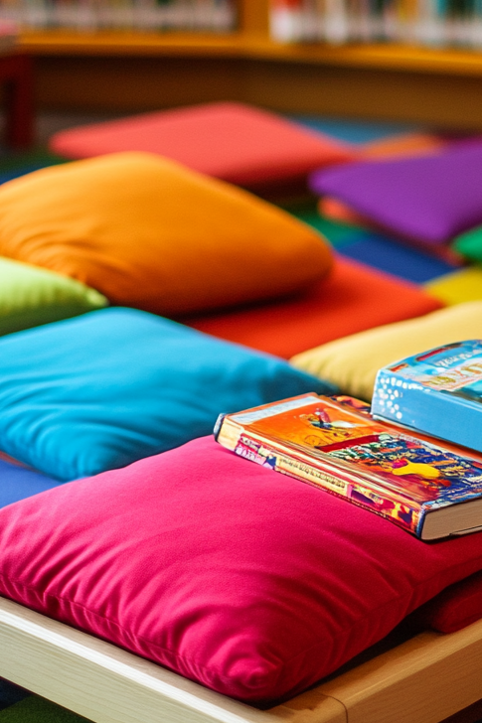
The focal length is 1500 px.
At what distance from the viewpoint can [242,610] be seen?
57.7 inches

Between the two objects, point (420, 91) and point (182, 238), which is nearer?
point (182, 238)

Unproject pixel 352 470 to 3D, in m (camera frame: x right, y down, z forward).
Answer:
(0.12, 0.12, 1.66)

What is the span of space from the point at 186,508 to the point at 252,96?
130 inches

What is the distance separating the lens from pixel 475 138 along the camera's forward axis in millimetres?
4432

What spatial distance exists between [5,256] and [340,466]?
117 cm

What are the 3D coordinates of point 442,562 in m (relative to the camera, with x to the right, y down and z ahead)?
(0.21, 0.21, 1.59)

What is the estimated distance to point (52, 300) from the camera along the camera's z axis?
2425 millimetres

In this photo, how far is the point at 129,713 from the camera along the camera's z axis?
1531 millimetres

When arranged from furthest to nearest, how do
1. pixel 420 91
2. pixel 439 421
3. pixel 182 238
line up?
pixel 420 91 > pixel 182 238 > pixel 439 421

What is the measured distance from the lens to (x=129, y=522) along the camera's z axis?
1.60 m

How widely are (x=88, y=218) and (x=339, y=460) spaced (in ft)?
3.58

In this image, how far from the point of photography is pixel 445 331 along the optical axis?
233 cm

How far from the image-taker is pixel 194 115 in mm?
3809

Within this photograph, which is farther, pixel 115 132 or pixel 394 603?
pixel 115 132

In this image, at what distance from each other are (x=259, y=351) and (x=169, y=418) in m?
0.46

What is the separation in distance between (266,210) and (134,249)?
0.37 m

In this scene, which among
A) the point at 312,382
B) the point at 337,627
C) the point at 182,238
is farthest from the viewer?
the point at 182,238

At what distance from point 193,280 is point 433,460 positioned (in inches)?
37.0

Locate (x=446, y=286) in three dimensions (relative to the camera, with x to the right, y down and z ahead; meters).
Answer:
(0.42, -0.15, 3.03)

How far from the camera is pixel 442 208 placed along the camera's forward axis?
3.25 metres

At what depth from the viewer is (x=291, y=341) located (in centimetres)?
251
